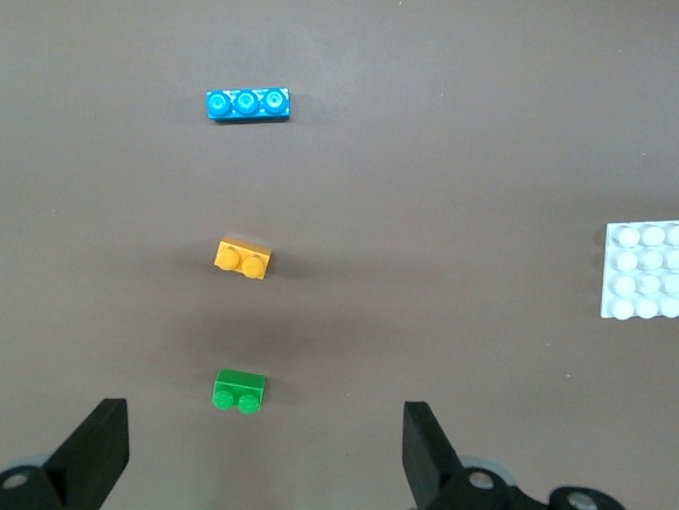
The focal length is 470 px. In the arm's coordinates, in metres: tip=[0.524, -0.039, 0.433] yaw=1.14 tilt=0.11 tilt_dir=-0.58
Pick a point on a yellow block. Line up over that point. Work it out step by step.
Yellow block: pixel (238, 256)
Where the gripper would land: (294, 214)
Error right in the picture ≈ -0.067 m
Error up in the picture ≈ -0.043 m
Picture right, in the arm's axes = (cos(yaw), sin(yaw)) = (cos(1.14), sin(1.14)) = (0.418, 0.909)
Picture up, in the arm's axes = (-sin(yaw), cos(yaw)) = (-0.909, 0.418)
Move = error right × picture right + error up × picture up = -0.067 × (0.418, 0.909) + (-0.043) × (-0.909, 0.418) = (0.011, -0.079) m
Target = tip + move = (0.524, -0.039) + (0.011, -0.079) = (0.535, -0.118) m
Length of the move = √(0.011² + (-0.079)²) = 0.080 m
Already lined up (within 0.02 m)? 0.080 ≥ 0.02, so no
